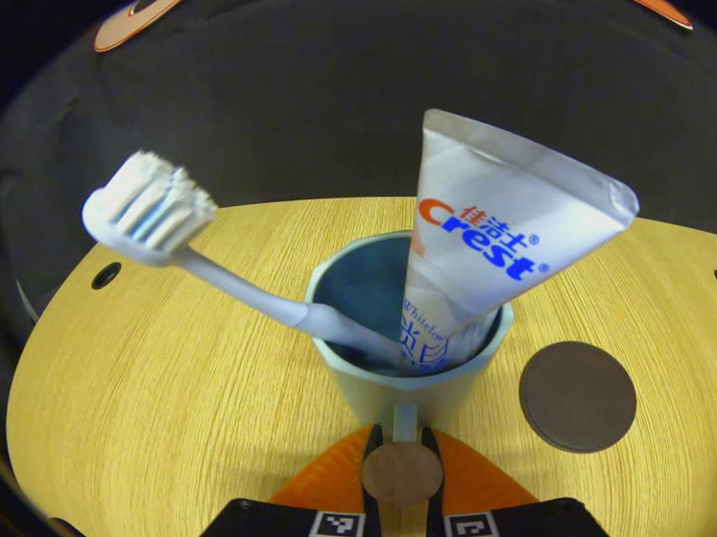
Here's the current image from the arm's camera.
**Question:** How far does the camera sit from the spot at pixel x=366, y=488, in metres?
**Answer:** 0.076m.

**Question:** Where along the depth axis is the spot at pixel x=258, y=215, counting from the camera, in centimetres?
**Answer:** 38.6cm.

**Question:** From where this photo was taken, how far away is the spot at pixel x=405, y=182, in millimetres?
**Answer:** 343mm.

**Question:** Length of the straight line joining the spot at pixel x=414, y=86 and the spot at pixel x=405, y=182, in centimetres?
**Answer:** 13.2cm.

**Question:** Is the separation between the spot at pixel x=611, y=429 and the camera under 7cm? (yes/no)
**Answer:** No.

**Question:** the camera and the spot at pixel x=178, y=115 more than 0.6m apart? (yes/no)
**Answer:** No.

